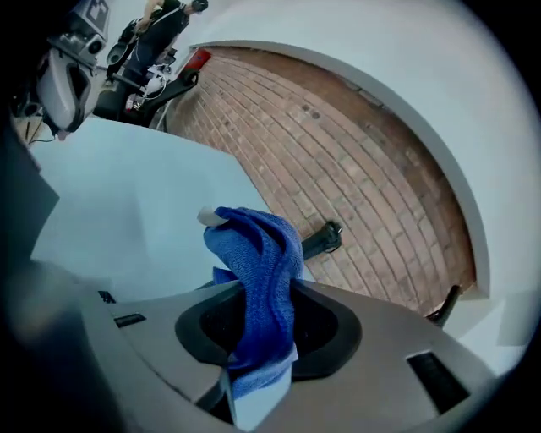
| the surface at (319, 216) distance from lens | 49.3 cm. |
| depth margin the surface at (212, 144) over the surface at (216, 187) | 38.2 cm. |
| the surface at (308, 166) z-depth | 50.1 cm. |
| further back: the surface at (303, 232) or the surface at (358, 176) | The surface at (303, 232). |
